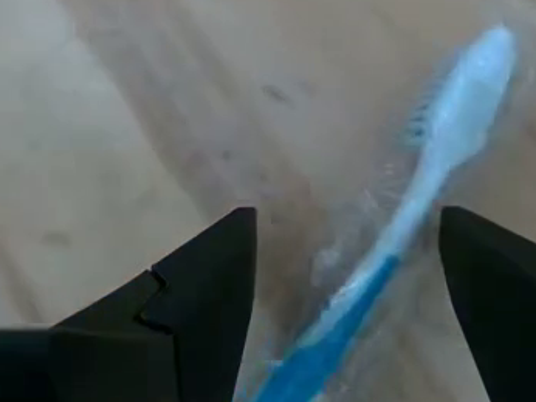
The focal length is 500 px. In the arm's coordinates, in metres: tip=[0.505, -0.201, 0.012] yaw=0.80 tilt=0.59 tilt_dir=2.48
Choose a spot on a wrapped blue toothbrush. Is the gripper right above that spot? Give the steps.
Wrapped blue toothbrush: pixel (420, 194)
Spot straight below the gripper: (346, 226)
Offset right in the image ≈ 0.017 m
Offset up in the image ≈ 0.007 m
Image right, in the arm's axes = (cos(yaw), sin(yaw)) = (cos(0.80), sin(0.80)) = (0.697, 0.717)
Image up, in the arm's axes = (-sin(yaw), cos(yaw)) = (-0.717, 0.697)
Move = offset right × image right + offset up × image up = 0.017 × (0.697, 0.717) + 0.007 × (-0.717, 0.697) = (0.007, 0.017) m
New position = tip + move = (0.505, -0.201) + (0.007, 0.017) = (0.512, -0.184) m
Length of the move = √(0.007² + 0.017²) = 0.018 m
Lined up (within 0.02 m)? 0.018 < 0.02, so yes
